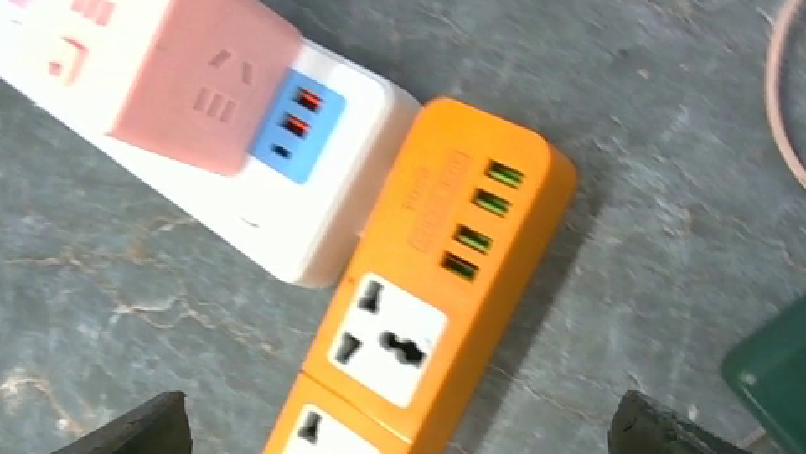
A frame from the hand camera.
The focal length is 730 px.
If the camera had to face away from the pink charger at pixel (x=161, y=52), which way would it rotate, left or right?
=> Right
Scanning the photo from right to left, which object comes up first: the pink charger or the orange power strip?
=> The orange power strip
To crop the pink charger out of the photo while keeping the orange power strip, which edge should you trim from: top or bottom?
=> Top
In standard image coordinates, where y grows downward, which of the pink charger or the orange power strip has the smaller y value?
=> The pink charger
